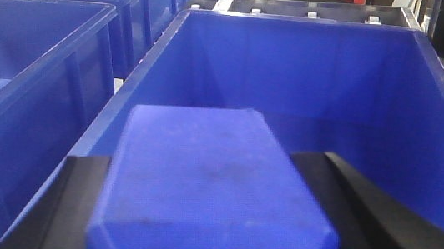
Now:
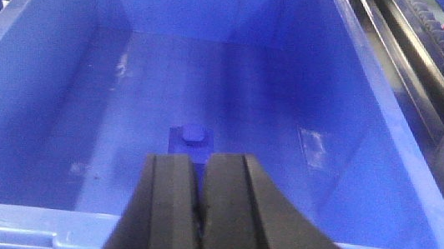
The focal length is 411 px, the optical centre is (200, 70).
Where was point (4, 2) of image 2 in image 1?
[115, 81]
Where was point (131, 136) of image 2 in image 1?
hidden
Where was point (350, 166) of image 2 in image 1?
out of view
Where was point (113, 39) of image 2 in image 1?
hidden
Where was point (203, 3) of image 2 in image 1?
[295, 80]
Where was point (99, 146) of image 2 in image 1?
hidden
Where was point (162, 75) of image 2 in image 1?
hidden
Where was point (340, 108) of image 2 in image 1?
out of view
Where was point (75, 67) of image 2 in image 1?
hidden
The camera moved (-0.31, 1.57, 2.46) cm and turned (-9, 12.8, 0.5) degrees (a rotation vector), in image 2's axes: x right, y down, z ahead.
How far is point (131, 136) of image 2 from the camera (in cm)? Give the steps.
Same point in image 1: hidden, so can't triangulate
Depth by eye: about 48.9 cm
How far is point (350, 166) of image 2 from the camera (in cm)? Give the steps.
Same point in image 1: out of view, so can't triangulate
Depth by eye: about 37.5 cm
